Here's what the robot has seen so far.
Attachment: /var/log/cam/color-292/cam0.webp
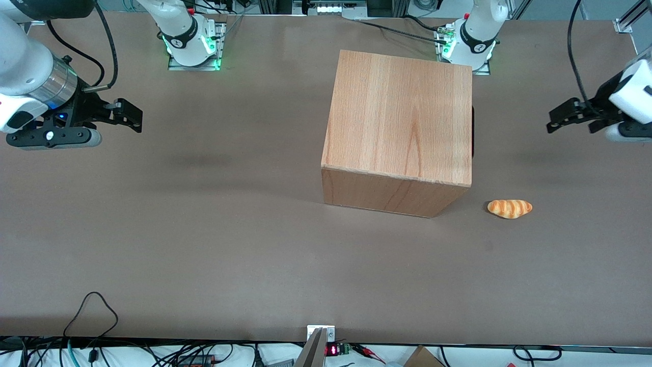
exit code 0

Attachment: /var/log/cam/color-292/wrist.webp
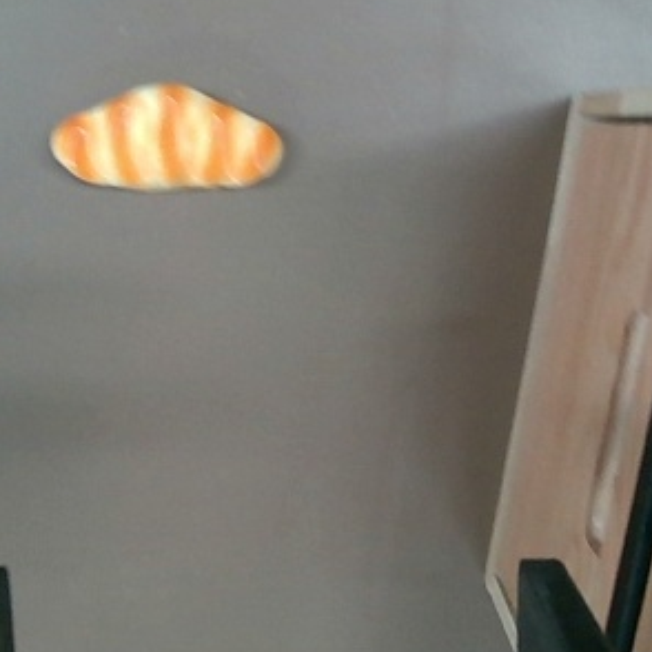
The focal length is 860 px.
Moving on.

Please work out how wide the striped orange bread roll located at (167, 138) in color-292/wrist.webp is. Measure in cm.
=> 6.4 centimeters.
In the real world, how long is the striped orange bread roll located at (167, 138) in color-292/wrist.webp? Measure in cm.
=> 13.6 centimeters.
